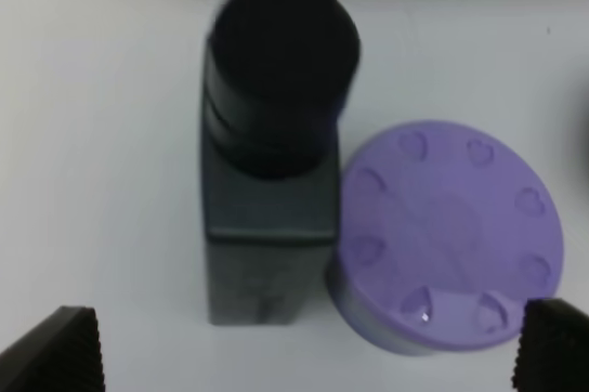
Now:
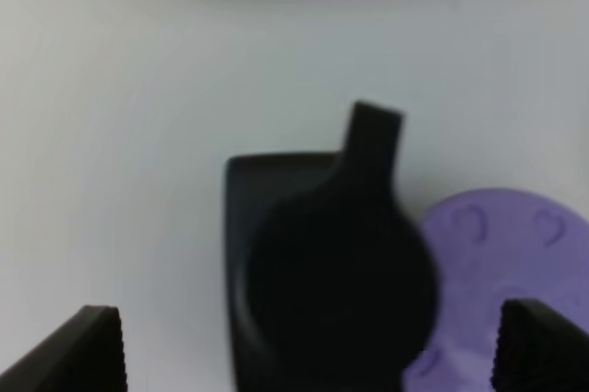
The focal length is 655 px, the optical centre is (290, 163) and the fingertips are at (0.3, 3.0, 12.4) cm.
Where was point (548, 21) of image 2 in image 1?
[494, 31]
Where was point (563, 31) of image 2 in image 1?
[507, 40]
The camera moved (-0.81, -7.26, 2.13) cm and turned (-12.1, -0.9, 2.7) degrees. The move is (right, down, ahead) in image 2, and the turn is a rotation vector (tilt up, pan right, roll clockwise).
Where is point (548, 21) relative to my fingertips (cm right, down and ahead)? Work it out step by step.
In image 1: (494, 31)
Lens distortion: small
Corrected for the turn = (494, 31) rotated by (12.1, 0.9, -2.7) degrees = (510, -134)
Disparity in y = -134 − 21 = -155 px
Pixels from centre = -134 − 163 = -297 px
Depth = (focal length × move down − pixels from centre × move ahead) ÷ disparity = (655 × (-7.26) − (-297) × 2.13) ÷ (-155) = (-4755.3 − (-632.61)) ÷ (-155) = -4122.69 ÷ (-155) = 26.6 cm
Right of the camera = (x − centre x) × depth ÷ focal length = (548 − 290) × 26.6 ÷ 655 = 10.5 cm
Down from the camera = (y − centre y) × depth ÷ focal length = (21 − 163) × 26.6 ÷ 655 = -5.8 cm
Offset = (right, down, depth) − fingertips = (10.5, -5.8, 26.6) − (0.3, 3.0, 12.4) = (10.2, -8.8, 14.2) cm
Between the fingers? no
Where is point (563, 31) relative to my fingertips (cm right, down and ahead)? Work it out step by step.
In image 1: (507, 40)
Lens distortion: small
Corrected for the turn = (507, 40) rotated by (12.1, 0.9, -2.7) degrees = (524, -124)
Disparity in y = -124 − 31 = -155 px
Pixels from centre = -124 − 163 = -287 px
Depth = (focal length × move down − pixels from centre × move ahead) ÷ disparity = (655 × (-7.26) − (-287) × 2.13) ÷ (-155) = (-4755.3 − (-611.31)) ÷ (-155) = -4143.99 ÷ (-155) = 26.7 cm
Right of the camera = (x − centre x) × depth ÷ focal length = (563 − 290) × 26.7 ÷ 655 = 11.1 cm
Down from the camera = (y − centre y) × depth ÷ focal length = (31 − 163) × 26.7 ÷ 655 = -5.4 cm
Offset = (right, down, depth) − fingertips = (11.1, -5.4, 26.7) − (0.3, 3.0, 12.4) = (10.8, -8.4, 14.3) cm
Between the fingers? no
